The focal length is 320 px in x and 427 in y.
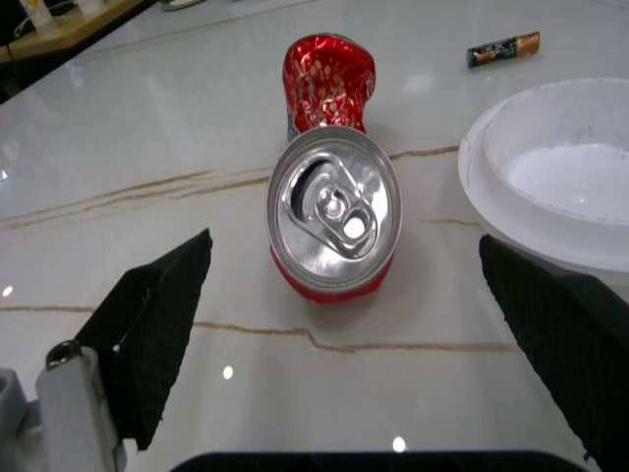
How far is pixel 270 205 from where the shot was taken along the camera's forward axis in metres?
0.124

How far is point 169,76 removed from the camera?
379 millimetres

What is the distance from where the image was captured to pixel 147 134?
296mm

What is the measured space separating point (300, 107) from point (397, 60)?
12.3cm

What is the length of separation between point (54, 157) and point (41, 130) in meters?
0.106

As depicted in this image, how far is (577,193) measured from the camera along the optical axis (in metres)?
0.138

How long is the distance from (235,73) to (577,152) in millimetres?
288

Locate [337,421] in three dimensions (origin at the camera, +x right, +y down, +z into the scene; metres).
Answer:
(0.009, 0.048, 0.110)

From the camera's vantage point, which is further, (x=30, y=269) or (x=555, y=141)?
(x=30, y=269)

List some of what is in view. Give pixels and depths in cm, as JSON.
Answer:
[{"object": "white round lid", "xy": [560, 177], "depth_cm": 14.4}, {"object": "can", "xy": [332, 206], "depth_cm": 12.2}]

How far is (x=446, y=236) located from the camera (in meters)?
0.142

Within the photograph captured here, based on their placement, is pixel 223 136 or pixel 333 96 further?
pixel 223 136

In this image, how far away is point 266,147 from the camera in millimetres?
225

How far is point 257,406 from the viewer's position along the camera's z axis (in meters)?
0.121

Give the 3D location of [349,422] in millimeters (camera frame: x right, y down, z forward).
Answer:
(13, 47, 109)

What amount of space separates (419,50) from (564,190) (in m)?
0.149

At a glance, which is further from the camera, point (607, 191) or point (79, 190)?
point (79, 190)

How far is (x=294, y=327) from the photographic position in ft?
0.446
